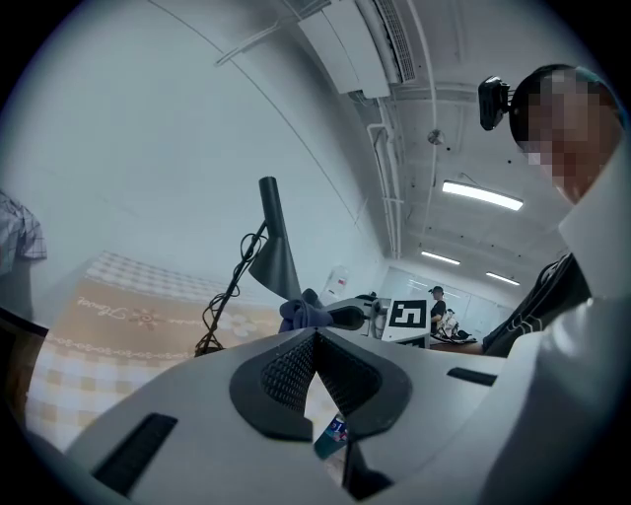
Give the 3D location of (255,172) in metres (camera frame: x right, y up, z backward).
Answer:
(-0.428, 0.616, -0.984)

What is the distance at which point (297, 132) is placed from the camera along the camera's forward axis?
1.108 metres

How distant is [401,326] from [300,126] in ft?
5.204

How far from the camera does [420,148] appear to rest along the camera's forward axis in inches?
65.83

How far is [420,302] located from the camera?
0.634 ft

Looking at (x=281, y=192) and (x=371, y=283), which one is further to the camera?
(x=371, y=283)

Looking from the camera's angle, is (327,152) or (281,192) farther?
(327,152)

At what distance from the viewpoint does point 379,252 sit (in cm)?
365.8

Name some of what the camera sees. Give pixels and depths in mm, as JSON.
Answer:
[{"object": "lamp", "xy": [278, 259], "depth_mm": 319}, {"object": "cloth", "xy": [304, 314], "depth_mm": 234}]

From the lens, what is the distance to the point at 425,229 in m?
3.210

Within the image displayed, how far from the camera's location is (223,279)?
1015 mm

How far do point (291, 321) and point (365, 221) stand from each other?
2.650 metres

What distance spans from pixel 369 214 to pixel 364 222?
9.37 inches

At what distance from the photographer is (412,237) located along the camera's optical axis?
378.2 centimetres

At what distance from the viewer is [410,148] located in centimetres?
177.0

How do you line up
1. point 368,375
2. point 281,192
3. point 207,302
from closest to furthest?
point 368,375 < point 207,302 < point 281,192

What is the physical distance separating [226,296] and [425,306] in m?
0.400

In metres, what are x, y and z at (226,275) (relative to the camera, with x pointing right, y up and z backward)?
(-0.659, -0.158, -1.029)
